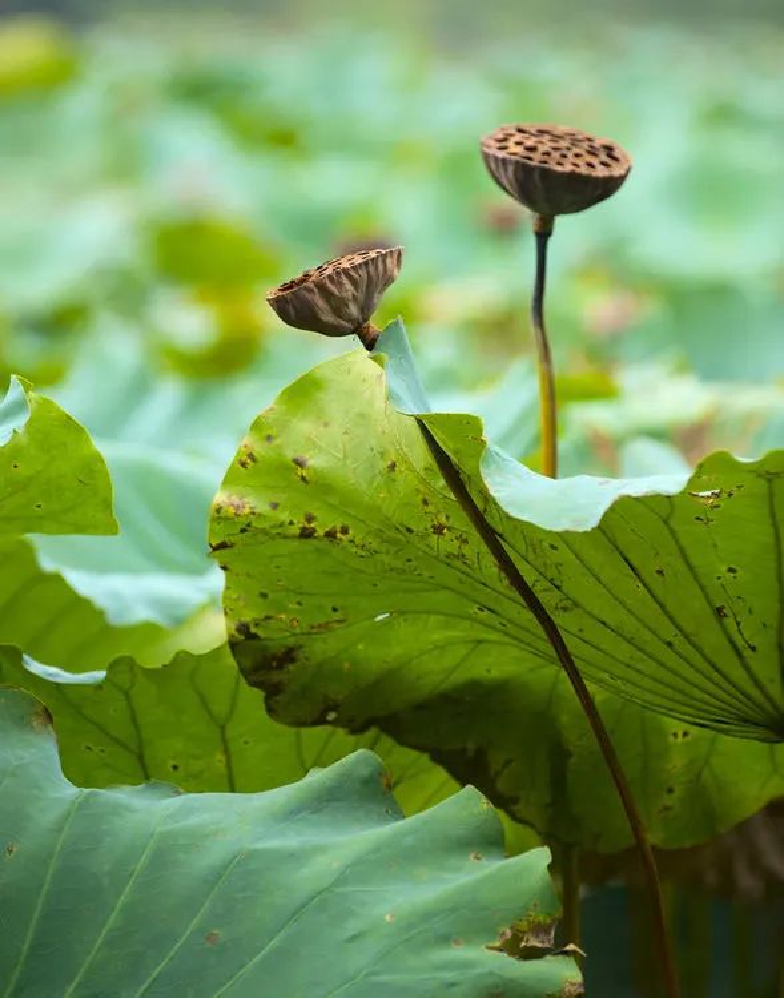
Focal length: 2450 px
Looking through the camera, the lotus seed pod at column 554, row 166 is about 1.6 metres away.
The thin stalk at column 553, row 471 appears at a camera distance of 1.8 metres.
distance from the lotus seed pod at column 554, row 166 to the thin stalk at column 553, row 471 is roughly 0.3 metres
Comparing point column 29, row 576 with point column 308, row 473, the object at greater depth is point column 29, row 576.
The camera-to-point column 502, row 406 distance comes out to 2.3 metres.
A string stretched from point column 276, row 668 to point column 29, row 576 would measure 0.3 metres.
